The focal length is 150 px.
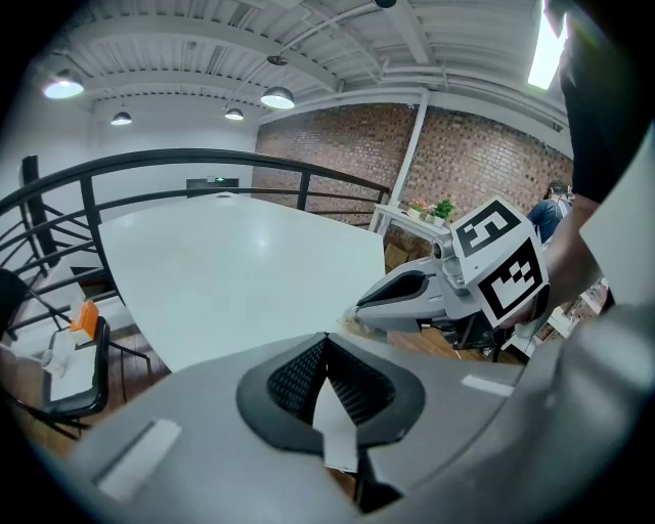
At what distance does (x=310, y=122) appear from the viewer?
2.844 m

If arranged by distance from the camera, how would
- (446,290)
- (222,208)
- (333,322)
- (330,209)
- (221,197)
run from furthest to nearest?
(330,209)
(221,197)
(222,208)
(333,322)
(446,290)

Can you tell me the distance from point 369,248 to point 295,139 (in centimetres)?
422.7

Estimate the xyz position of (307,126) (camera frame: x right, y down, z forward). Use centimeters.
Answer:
(-46.7, -310.9, 292.6)

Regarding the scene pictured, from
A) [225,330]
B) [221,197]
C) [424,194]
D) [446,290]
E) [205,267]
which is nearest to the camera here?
[446,290]

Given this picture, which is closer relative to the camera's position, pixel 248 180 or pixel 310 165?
pixel 310 165

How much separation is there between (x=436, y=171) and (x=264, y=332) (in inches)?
97.60

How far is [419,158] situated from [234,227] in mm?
2444

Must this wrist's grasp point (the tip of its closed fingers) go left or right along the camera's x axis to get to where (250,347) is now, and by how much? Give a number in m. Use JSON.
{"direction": "left", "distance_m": 0.088}

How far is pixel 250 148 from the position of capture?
14.354 ft

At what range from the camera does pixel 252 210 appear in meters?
0.509

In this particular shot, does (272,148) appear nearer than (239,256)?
No

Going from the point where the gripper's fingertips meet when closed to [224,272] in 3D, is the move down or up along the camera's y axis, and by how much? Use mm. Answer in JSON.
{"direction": "up", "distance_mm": 33}

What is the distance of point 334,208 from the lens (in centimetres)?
303.9

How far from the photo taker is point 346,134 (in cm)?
239.6

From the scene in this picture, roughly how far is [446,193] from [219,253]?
240.4 centimetres

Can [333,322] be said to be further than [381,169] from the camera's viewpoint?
No

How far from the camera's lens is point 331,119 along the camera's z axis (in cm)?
250.1

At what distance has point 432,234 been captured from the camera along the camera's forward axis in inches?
49.56

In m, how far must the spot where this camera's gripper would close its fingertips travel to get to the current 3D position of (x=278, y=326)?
0.092

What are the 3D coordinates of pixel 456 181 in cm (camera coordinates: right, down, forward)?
(165.5, -100.5, 151.6)

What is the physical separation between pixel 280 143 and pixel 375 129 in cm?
285.2

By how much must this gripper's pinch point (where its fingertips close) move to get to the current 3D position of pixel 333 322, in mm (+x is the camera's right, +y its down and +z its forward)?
(-1, 28, 81)

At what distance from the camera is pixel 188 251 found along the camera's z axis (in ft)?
0.786

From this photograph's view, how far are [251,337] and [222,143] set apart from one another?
6.035 meters

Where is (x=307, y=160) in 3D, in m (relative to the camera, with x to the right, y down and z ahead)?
(-0.460, -2.290, 3.176)

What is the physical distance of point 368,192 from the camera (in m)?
2.488
